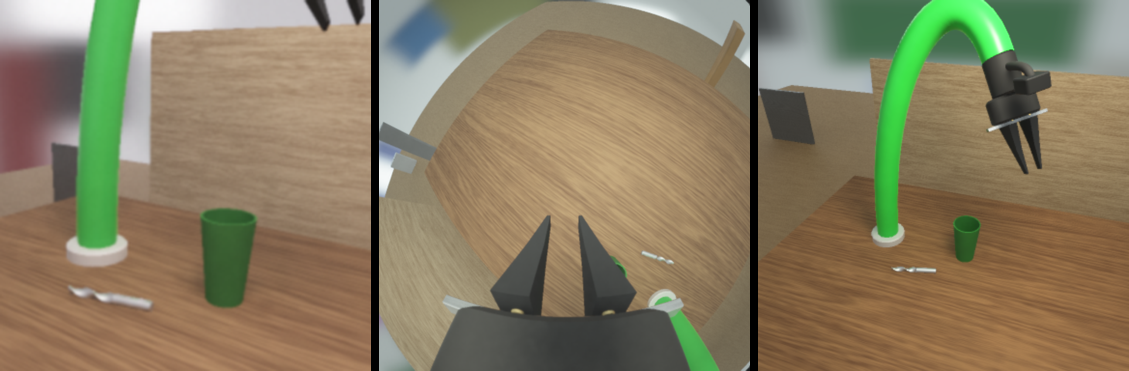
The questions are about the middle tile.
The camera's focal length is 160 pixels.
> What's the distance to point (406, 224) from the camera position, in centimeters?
51.3cm
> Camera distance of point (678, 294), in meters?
0.330m
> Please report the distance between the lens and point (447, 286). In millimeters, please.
446mm
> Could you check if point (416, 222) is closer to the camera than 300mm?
nope
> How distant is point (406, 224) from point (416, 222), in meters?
0.076m
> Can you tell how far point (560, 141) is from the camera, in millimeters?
504mm
